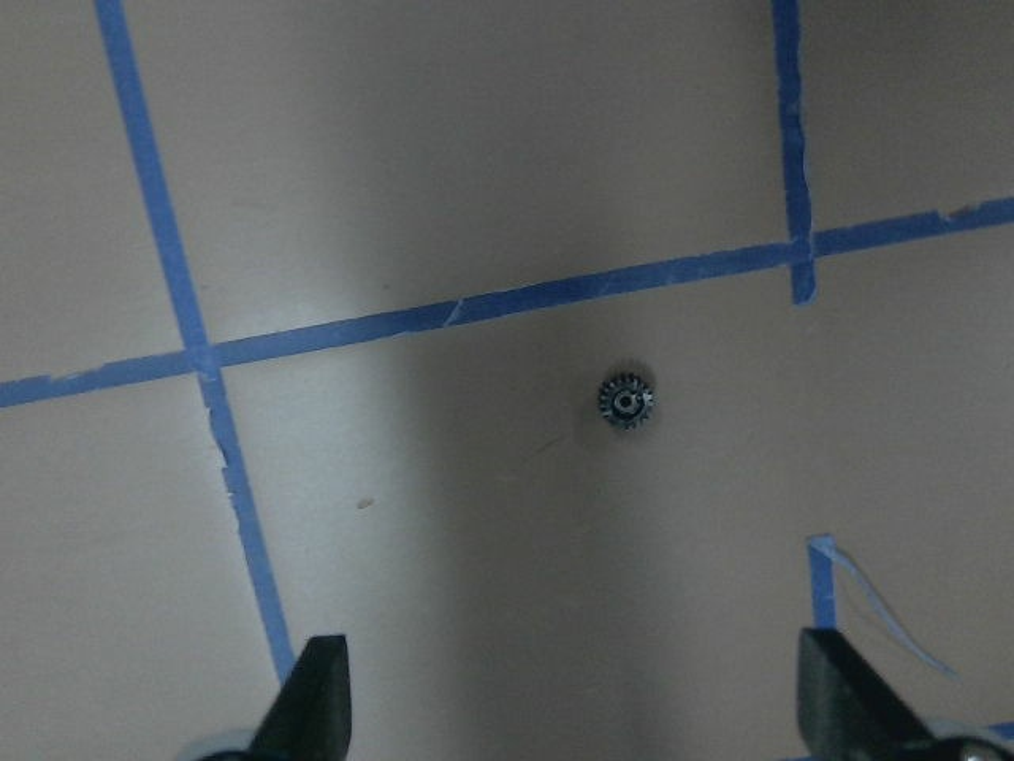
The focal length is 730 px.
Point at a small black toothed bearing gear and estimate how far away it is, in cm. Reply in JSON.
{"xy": [625, 395], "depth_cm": 28.8}
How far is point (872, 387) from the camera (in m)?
0.290
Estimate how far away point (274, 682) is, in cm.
31.5
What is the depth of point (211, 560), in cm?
30.2
